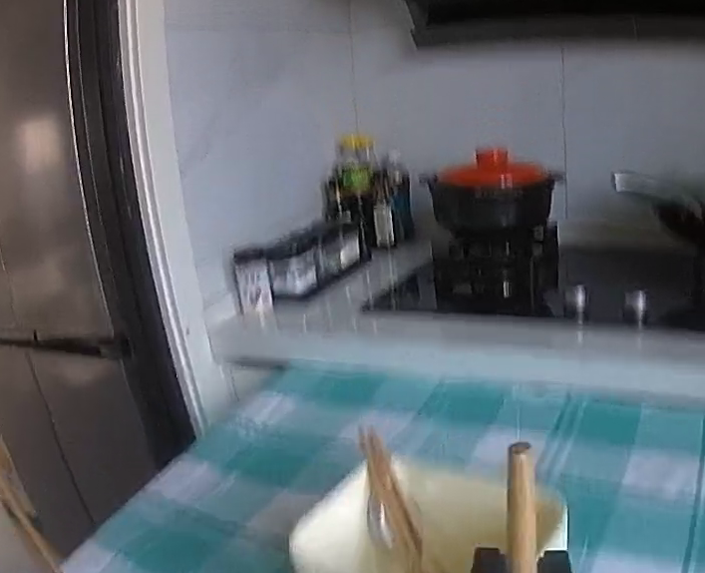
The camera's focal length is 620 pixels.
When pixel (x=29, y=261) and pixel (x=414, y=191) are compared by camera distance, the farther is pixel (x=414, y=191).
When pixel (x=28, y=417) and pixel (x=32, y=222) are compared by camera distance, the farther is pixel (x=28, y=417).
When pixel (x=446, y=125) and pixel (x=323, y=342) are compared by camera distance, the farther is pixel (x=446, y=125).
